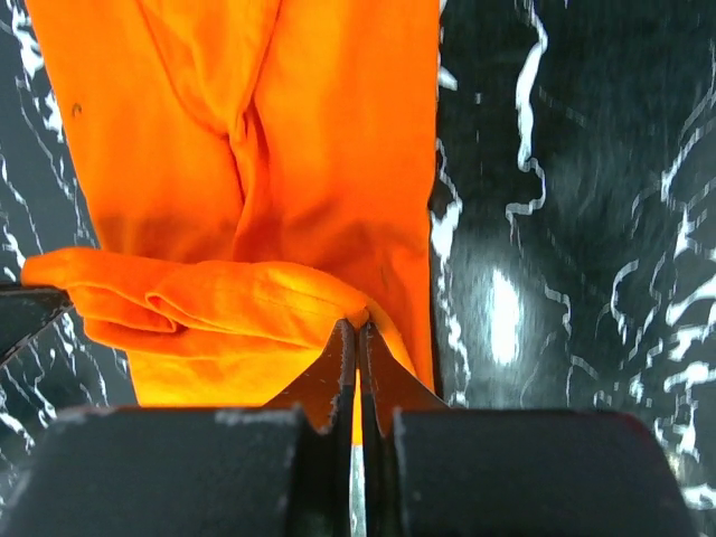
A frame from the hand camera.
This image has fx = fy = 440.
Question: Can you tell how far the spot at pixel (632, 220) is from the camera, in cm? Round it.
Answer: approx. 19cm

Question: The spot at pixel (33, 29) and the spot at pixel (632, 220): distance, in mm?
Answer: approx. 321mm

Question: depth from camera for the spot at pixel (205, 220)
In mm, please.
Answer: approx. 237mm

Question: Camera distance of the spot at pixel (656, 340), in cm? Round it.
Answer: approx. 21cm

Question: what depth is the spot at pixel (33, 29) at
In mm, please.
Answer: approx. 237mm

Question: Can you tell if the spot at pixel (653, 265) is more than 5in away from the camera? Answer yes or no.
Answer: yes

